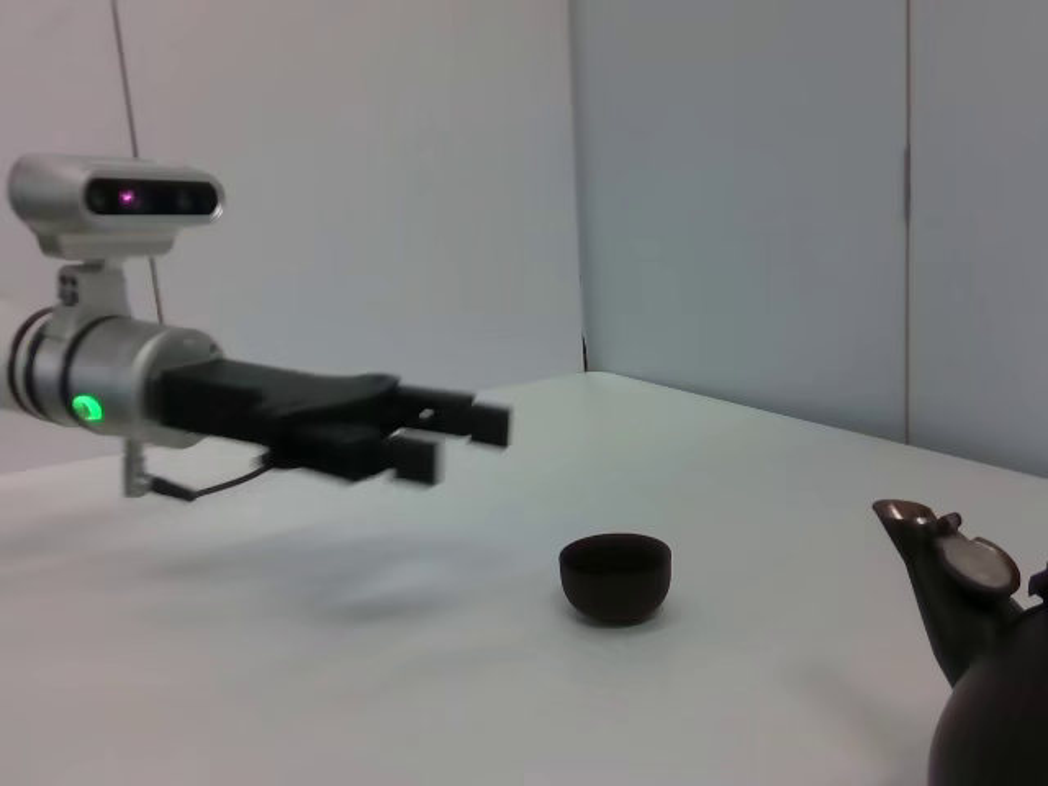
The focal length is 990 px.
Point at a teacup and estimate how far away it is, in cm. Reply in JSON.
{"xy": [618, 573], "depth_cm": 45.8}
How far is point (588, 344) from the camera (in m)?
1.025
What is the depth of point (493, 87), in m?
0.917
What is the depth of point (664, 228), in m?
0.887
